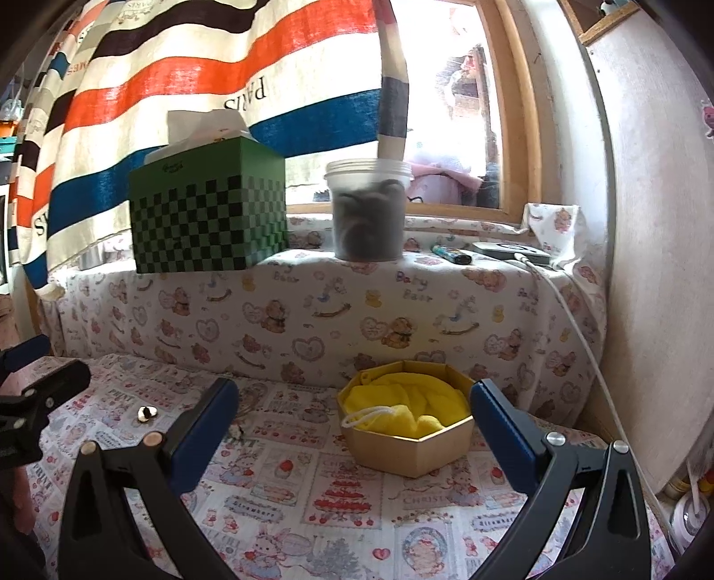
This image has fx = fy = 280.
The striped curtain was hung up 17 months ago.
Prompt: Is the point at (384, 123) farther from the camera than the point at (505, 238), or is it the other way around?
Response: the point at (505, 238)

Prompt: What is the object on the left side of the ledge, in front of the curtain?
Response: It is a green checkered tissue box with a white tissue sticking out of the top.

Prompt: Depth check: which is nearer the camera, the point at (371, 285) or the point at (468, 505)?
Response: the point at (468, 505)

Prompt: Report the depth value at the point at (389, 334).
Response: 27.8 cm

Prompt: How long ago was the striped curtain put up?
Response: The striped curtain was put up 17 months ago.

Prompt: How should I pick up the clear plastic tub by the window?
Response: Grip it gently around its sides and keep it upright so the dark contents don't spill.

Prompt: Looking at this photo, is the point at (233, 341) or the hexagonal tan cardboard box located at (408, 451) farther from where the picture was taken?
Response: the point at (233, 341)

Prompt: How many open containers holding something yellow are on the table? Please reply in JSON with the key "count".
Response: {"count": 1}

